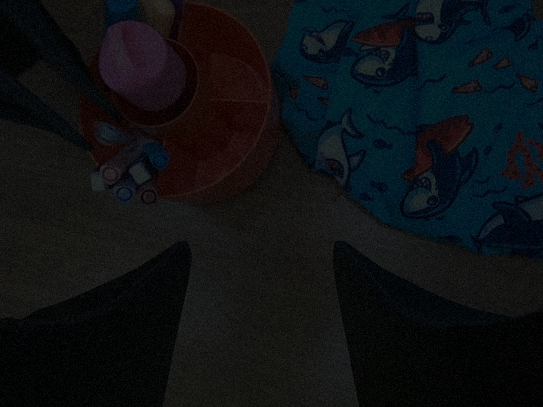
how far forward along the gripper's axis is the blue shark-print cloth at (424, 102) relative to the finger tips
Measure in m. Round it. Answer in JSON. {"result_m": 0.14}
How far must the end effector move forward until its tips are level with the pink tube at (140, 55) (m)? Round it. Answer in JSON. {"result_m": 0.10}
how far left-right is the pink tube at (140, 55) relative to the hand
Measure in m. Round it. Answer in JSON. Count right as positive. {"right_m": -0.07}
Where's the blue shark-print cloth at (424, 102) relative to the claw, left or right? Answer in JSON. {"result": "right"}
